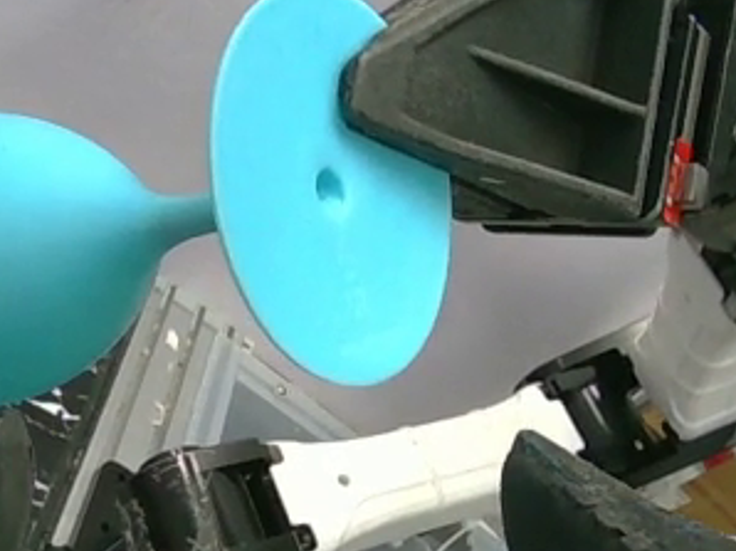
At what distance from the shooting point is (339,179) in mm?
183

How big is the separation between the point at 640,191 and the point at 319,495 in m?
0.284

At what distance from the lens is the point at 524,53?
21.7 centimetres

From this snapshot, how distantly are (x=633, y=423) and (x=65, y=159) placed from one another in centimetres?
43.1

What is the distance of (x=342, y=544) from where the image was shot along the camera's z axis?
1.524 feet

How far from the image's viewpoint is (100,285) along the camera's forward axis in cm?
20.9

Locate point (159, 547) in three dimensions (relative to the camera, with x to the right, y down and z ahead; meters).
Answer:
(-0.096, 0.125, 0.432)

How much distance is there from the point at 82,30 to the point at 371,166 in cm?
48.1

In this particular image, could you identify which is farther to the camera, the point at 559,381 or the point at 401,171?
the point at 559,381

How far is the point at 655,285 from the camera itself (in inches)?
29.00

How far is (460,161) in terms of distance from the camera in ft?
0.665

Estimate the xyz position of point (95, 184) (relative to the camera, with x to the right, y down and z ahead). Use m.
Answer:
(-0.060, -0.020, 0.208)

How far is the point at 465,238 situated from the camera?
28.18 inches

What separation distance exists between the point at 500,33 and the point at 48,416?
455mm

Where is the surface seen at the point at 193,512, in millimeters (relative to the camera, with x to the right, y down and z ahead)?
(-79, 108, 432)

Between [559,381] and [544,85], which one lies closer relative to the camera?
[544,85]

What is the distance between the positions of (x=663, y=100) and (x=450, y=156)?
61 mm

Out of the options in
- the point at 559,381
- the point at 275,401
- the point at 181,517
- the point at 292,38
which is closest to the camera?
the point at 292,38

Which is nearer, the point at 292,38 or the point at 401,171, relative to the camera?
the point at 292,38

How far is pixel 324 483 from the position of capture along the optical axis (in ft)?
1.548

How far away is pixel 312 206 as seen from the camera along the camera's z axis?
0.176 m

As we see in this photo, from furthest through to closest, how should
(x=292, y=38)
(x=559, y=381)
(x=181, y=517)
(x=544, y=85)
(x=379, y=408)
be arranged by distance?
(x=379, y=408) → (x=559, y=381) → (x=181, y=517) → (x=544, y=85) → (x=292, y=38)
